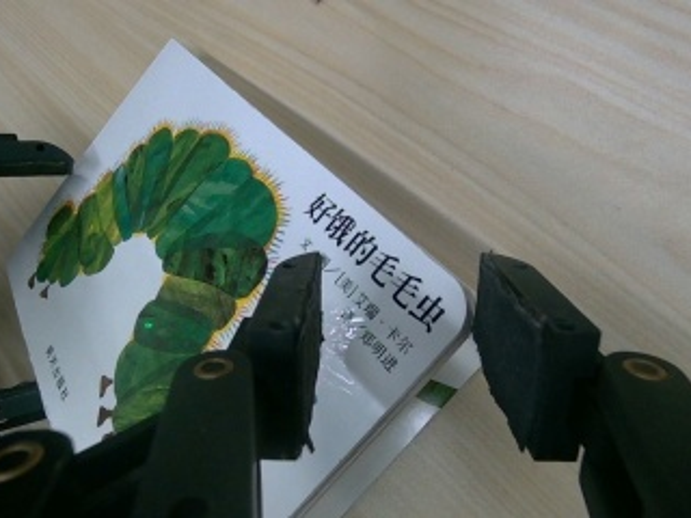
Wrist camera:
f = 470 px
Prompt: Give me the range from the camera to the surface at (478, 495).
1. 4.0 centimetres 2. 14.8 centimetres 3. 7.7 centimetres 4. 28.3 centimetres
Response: 2.

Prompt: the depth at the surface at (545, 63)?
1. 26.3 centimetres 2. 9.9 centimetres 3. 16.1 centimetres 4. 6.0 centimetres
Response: 3.

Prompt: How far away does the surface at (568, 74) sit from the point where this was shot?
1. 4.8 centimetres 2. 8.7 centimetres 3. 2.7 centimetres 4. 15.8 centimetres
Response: 4.

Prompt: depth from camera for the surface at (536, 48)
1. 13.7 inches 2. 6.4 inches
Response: 2.

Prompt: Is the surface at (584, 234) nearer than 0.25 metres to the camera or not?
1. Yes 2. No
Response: 1.

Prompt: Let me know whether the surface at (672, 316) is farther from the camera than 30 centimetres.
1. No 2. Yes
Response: 1.

